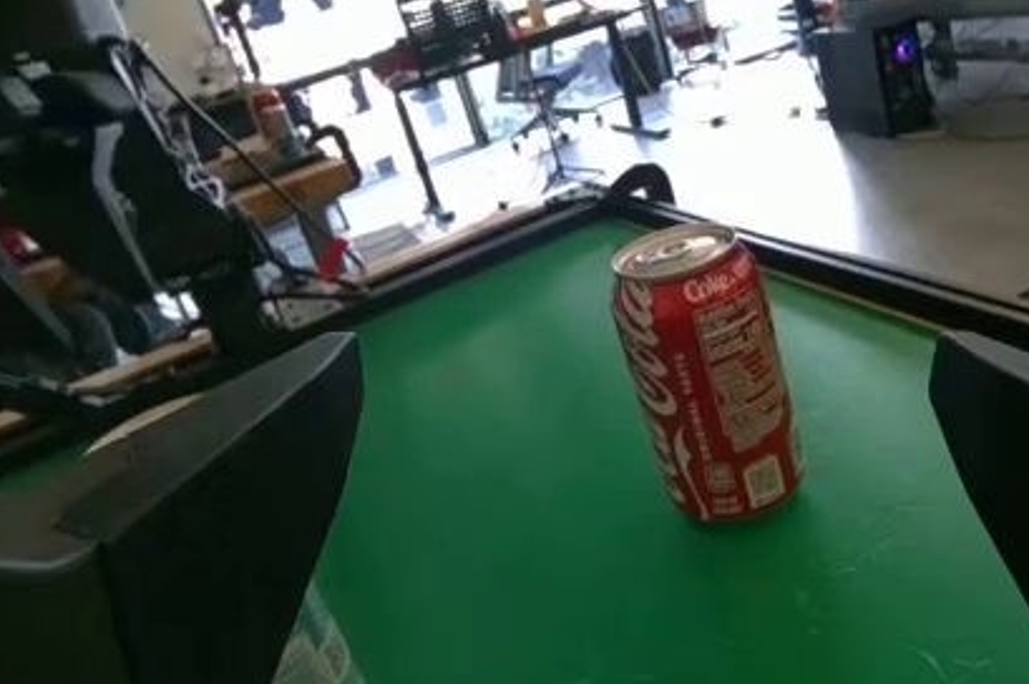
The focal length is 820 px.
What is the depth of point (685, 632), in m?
0.298
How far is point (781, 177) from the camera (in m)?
3.205
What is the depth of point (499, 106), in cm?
436.4
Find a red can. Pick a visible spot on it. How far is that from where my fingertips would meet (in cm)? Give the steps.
Where the fingertips would meet: at (675, 382), depth ≈ 10.9 cm
Red can: at (710, 406), depth ≈ 32.1 cm
Ahead = object depth - fingertip depth = 32.1 - 10.9 = 21.2 cm
Right of the fingertips ≈ 3.4 cm
Down from the fingertips ≈ 4.5 cm
Total distance = sqrt(ahead^2 + right^2 + down^2) = sqrt(21.2^2 + 3.4^2 + 4.5^2) = 21.9 cm
